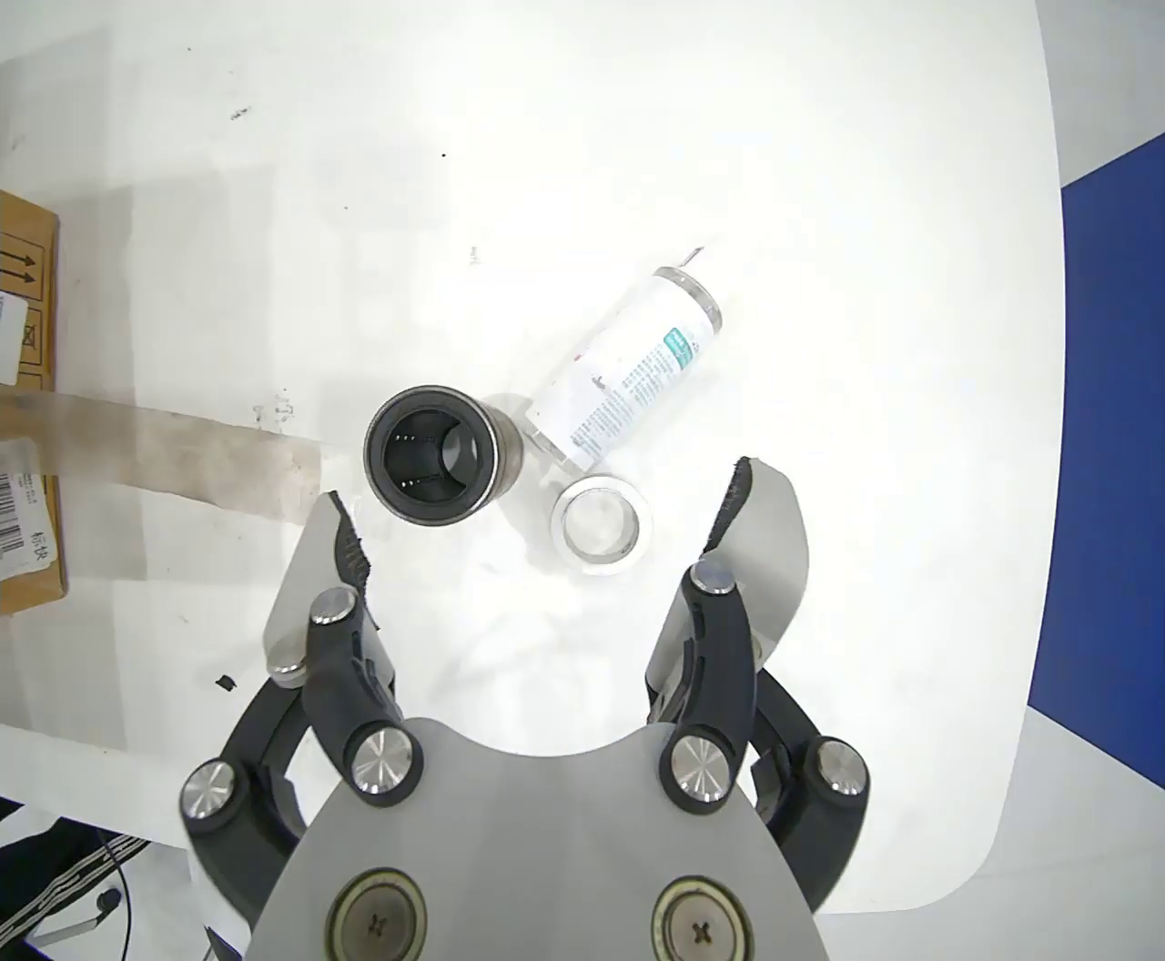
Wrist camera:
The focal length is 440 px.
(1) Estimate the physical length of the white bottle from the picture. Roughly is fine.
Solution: 12 centimeters.
